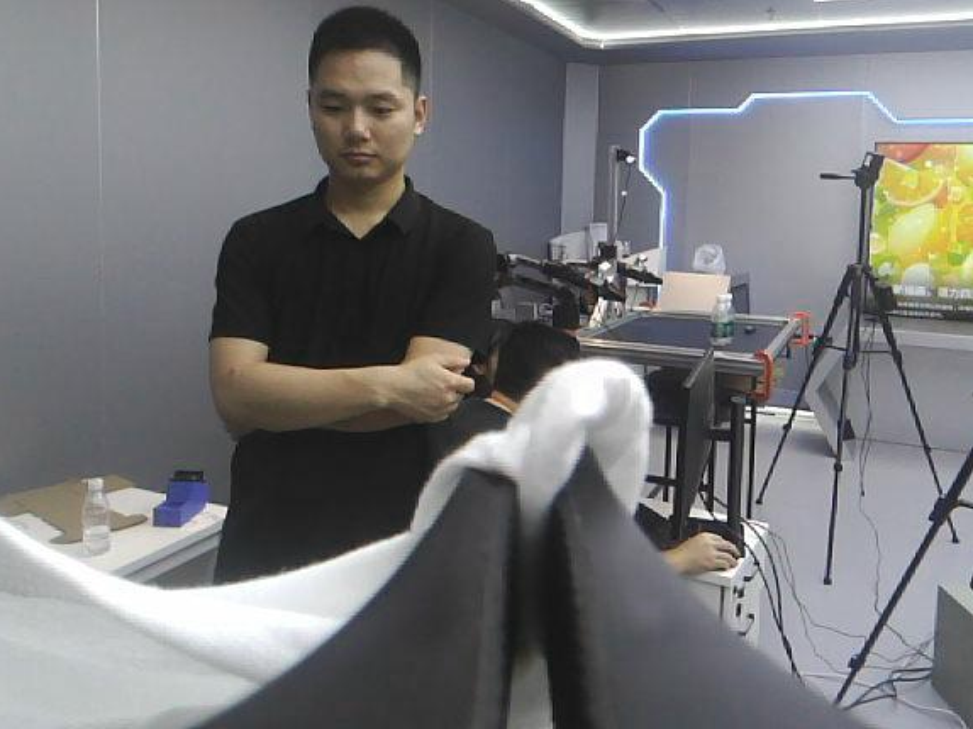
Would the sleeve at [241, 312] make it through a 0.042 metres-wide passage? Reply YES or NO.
NO
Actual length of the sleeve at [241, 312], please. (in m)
About 0.16 metres.
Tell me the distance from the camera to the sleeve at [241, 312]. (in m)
Estimated at 1.16 metres.
